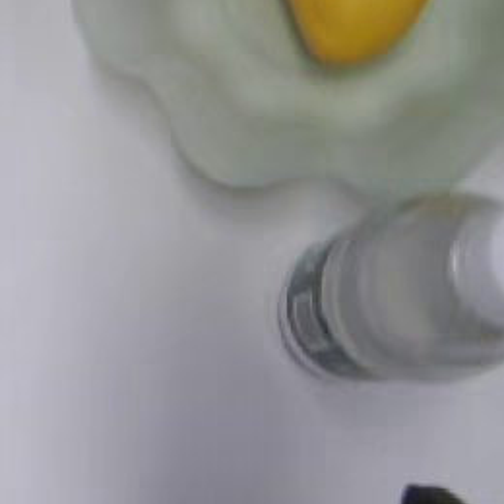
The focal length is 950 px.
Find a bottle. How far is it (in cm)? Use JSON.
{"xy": [431, 293], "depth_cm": 25.2}
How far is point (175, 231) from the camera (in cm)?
38.1
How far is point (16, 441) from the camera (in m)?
0.371
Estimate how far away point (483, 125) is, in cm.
35.9
